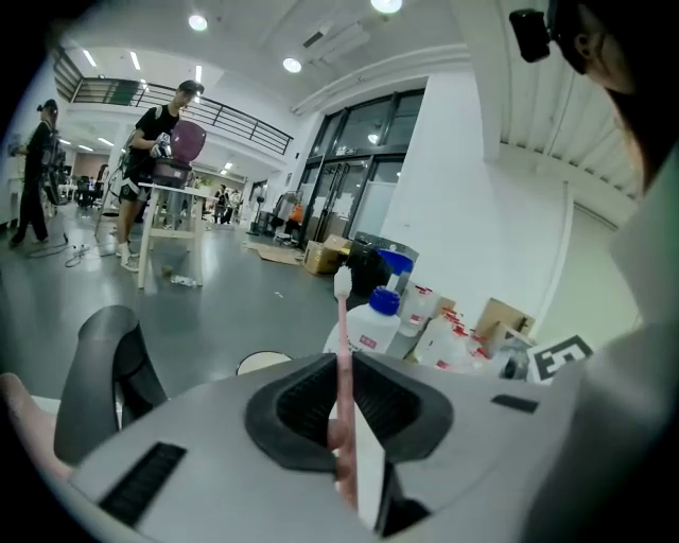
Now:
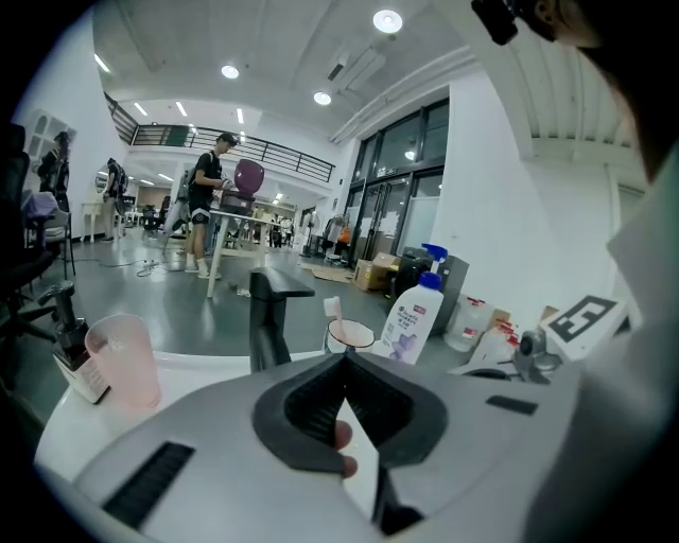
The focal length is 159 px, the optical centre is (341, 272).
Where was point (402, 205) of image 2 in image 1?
[358, 187]
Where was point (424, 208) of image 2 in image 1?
[380, 193]
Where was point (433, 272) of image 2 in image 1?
[391, 290]
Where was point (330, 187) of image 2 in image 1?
[285, 160]
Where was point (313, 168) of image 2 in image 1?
[269, 137]
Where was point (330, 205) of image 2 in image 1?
[283, 179]
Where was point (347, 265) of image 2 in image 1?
[297, 245]
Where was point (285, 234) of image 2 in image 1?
[233, 209]
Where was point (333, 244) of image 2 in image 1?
[284, 222]
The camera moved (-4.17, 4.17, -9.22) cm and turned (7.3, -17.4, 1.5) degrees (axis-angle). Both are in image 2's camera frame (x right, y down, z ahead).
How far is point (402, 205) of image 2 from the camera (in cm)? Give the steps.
In image 1: (358, 187)
Lens distortion: small
Without the rotation = (358, 187) rotated by (-7.3, 17.4, -1.5) degrees = (405, 205)
Disparity in x = 405 - 402 = 3 px, too small to triangulate
Depth by eye ≈ 313.8 cm
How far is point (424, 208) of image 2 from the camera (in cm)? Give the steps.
In image 1: (380, 193)
Lens distortion: too large to triangulate
Depth by eye ≈ 271.1 cm
